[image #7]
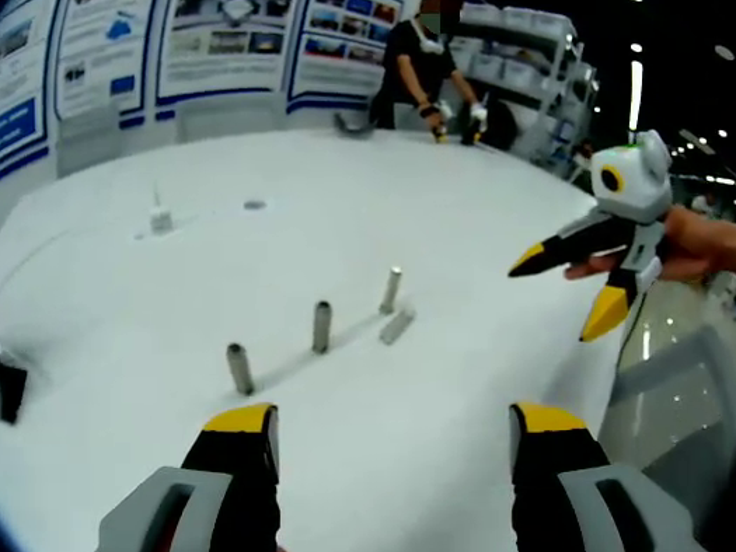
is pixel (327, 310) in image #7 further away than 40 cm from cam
No.

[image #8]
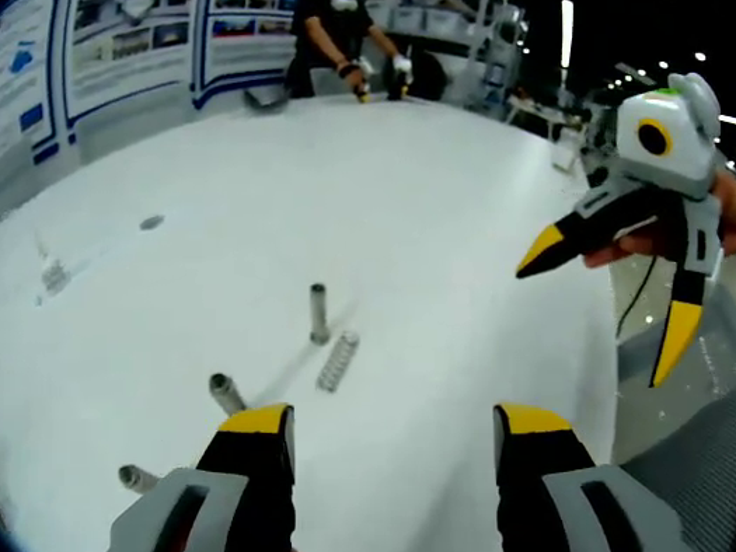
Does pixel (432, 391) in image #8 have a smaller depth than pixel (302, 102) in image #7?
Yes.

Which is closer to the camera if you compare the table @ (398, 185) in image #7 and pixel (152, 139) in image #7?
table @ (398, 185) in image #7

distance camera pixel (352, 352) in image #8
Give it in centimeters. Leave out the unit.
23.3

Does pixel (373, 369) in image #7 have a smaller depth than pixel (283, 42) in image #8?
Yes.

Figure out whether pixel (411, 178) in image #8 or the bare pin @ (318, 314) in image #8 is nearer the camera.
bare pin @ (318, 314) in image #8

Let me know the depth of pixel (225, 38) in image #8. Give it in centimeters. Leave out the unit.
140.5

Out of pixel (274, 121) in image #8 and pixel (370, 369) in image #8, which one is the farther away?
pixel (274, 121) in image #8

